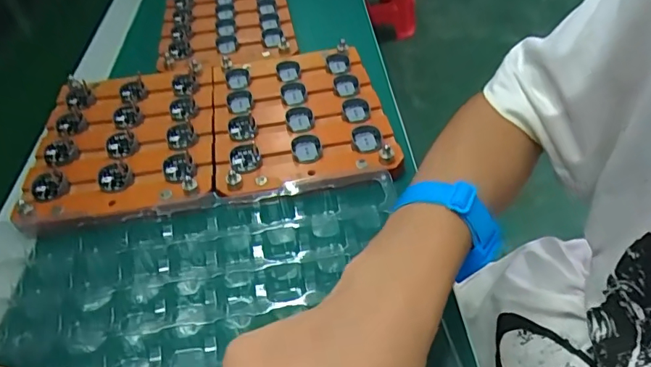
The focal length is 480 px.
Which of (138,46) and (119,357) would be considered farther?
(138,46)

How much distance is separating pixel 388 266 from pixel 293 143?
0.190 m

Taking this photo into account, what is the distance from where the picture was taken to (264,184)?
14.47 inches

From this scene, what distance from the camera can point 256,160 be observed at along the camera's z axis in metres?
0.385

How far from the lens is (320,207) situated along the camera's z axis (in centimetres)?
36.6

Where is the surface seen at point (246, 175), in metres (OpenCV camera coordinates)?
(-0.060, -0.006, 0.368)

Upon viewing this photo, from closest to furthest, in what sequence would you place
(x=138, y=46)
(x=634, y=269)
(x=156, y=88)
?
(x=634, y=269) < (x=156, y=88) < (x=138, y=46)

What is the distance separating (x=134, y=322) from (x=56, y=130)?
0.212 metres

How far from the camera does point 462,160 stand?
315 millimetres

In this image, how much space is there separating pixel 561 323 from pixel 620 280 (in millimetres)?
103

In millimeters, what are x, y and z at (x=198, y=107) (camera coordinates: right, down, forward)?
(-116, -70, 442)

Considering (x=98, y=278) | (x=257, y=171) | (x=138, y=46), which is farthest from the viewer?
(x=138, y=46)

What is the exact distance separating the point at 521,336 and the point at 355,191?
18.7 cm

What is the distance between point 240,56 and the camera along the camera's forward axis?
49.5cm

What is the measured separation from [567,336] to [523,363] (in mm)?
42

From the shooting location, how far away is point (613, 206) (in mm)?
298

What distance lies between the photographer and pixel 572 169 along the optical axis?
0.312 meters

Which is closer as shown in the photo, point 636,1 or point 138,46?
point 636,1

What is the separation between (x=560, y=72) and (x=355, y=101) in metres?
0.188

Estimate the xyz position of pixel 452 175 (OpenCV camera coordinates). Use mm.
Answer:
(83, -5, 314)

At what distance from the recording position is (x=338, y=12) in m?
0.896

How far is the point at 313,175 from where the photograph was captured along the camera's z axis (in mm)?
373

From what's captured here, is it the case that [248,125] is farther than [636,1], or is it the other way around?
[248,125]
